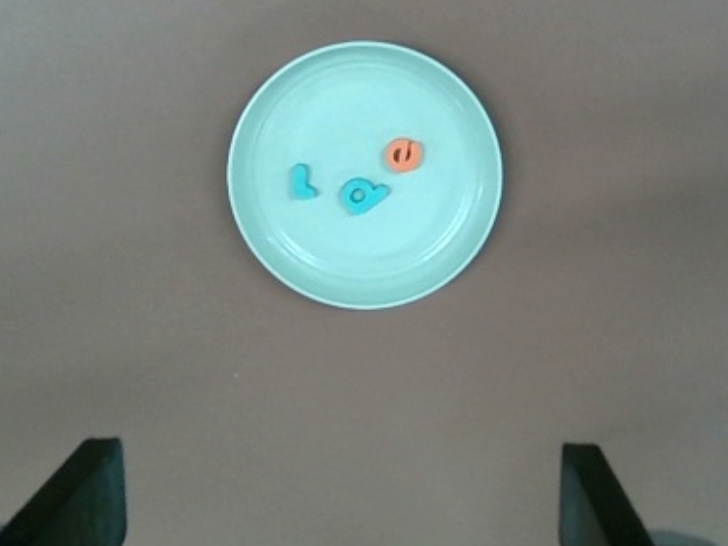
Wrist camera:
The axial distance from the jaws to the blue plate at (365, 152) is 40.1 cm.
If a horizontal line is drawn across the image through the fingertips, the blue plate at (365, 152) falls above it.
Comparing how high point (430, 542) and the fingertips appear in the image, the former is lower.
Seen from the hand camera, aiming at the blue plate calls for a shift up.
